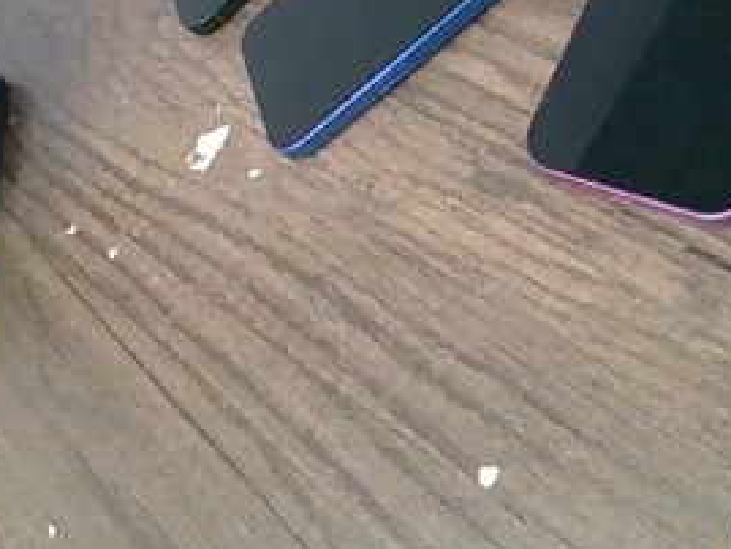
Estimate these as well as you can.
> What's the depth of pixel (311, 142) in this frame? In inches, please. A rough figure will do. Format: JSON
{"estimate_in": 14}
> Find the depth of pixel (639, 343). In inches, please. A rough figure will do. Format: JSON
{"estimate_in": 10}
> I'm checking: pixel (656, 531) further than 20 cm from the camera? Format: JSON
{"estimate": true}
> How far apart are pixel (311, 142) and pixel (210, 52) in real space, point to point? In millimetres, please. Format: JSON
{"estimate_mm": 88}
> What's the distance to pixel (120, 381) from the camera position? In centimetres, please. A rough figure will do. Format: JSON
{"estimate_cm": 38}
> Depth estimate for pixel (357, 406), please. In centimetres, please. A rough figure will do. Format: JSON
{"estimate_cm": 31}
